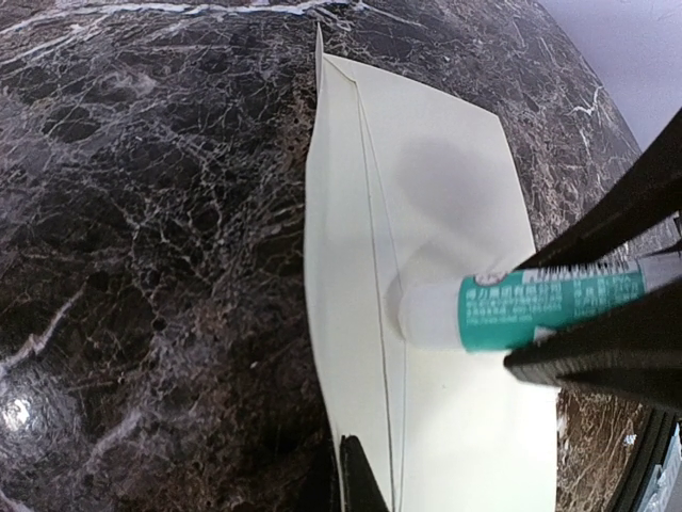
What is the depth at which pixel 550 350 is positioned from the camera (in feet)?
0.260

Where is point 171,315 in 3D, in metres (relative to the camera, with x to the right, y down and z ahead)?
(-0.043, 0.015, 0.091)

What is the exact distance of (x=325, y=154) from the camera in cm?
12.7

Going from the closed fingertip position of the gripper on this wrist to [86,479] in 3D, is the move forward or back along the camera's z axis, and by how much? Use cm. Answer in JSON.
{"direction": "back", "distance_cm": 2.5}

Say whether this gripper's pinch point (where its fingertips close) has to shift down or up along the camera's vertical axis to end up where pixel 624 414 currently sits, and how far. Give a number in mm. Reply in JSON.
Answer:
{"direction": "down", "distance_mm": 47}

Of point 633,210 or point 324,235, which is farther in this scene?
point 324,235

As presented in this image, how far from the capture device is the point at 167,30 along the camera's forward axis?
4.52 inches

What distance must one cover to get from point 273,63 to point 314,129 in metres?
0.034

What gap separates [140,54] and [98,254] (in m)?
0.077

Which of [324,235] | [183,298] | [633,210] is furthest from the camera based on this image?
[324,235]

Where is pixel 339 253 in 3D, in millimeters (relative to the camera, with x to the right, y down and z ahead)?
(2, -1, 117)

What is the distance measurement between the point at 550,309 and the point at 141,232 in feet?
0.370

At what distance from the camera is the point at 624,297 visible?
0.212ft

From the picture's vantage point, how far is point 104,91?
0.323 ft

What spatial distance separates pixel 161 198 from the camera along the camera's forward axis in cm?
9.8

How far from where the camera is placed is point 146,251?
0.092 m

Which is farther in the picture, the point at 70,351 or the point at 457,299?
the point at 457,299

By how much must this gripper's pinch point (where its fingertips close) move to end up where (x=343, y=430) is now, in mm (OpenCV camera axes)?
(1, -3, 8)

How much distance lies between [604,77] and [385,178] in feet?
1.651

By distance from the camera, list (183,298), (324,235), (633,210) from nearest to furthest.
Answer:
(633,210), (183,298), (324,235)

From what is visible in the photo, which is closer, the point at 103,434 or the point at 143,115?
the point at 103,434

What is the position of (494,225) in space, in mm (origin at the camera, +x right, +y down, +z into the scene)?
(73, -14, 153)

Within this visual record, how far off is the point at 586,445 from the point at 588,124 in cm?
27.2

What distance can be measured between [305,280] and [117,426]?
68mm

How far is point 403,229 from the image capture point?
13.0 centimetres

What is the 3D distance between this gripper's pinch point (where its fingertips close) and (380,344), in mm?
36

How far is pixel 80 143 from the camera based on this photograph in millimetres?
91
